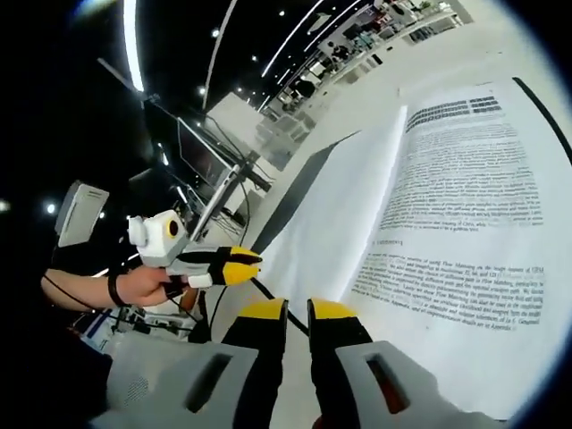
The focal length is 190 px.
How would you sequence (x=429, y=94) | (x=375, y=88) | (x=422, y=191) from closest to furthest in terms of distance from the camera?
(x=422, y=191) → (x=429, y=94) → (x=375, y=88)

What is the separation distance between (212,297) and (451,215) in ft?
1.584

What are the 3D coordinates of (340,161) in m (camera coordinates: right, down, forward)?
(0.077, -0.095, 0.296)

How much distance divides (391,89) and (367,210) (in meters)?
0.369

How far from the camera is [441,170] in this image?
114 millimetres

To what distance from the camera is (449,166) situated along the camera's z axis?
108 millimetres

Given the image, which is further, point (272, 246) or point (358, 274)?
point (272, 246)

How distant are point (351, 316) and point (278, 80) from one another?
5575mm

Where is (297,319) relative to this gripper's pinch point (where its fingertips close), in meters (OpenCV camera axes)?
(0.000, 0.032, 0.033)

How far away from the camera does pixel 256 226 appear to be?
0.450 metres

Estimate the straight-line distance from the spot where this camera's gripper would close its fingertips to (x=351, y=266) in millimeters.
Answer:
51

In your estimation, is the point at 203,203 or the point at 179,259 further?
the point at 203,203

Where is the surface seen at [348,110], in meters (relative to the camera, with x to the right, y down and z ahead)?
(0.164, -0.325, 0.483)

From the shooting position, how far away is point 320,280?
6.34 inches

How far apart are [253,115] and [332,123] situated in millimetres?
4407

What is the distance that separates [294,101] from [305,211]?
15.655ft

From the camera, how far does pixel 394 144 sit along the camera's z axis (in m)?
0.187

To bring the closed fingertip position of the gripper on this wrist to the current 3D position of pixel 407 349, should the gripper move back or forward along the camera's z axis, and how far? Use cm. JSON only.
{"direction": "back", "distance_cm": 5.8}

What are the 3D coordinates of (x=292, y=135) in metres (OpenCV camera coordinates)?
(-0.010, -1.531, 3.242)

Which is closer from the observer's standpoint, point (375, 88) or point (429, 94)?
point (429, 94)

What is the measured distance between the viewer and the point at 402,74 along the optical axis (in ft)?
1.073

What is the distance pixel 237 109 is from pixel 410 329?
16.572 ft

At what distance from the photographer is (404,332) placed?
0.076 meters

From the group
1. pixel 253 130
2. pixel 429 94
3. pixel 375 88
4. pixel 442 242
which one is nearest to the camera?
pixel 442 242

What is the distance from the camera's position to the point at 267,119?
3.537m

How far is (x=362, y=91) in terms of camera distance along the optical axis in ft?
1.660

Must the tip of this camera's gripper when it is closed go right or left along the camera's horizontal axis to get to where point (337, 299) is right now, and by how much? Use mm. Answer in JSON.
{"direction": "right", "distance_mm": 30}
